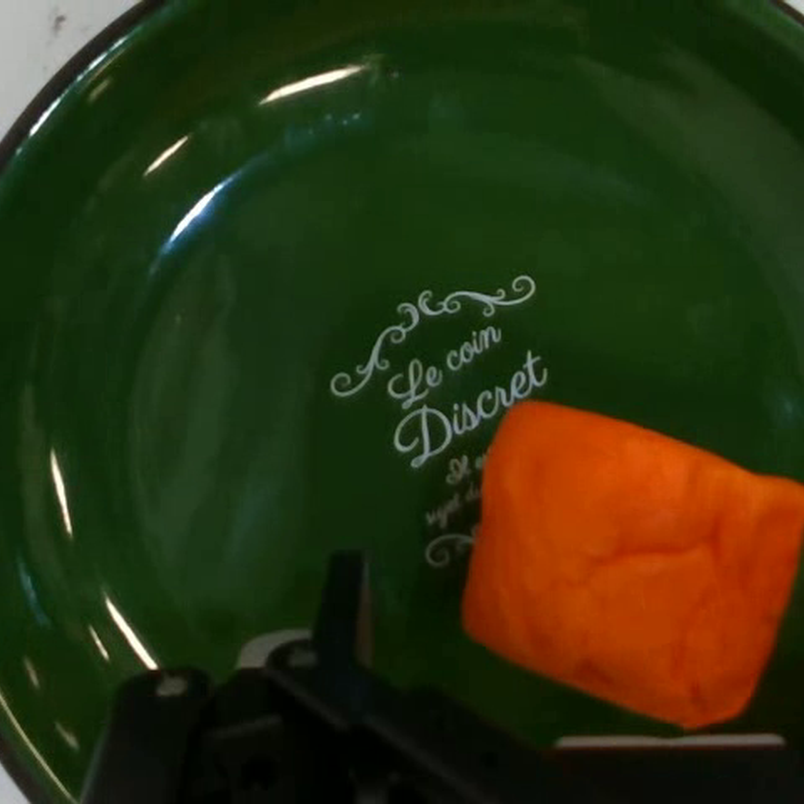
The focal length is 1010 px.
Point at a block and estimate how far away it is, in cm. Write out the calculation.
Position in the image: (639, 568)
Edges: (481, 514), (781, 620)
Size in the image = sqrt((781 - 481)**2 + (620 - 514)**2) = 318 px
Actual size ~ 5.6 cm
Distance = focal length * actual size / size in the image = 1010 * 5.6 / 318 = 17.8 cm
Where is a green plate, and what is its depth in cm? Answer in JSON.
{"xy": [118, 335], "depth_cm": 23.1}
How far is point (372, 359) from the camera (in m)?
0.24
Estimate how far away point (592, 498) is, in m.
0.17
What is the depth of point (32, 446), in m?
0.22
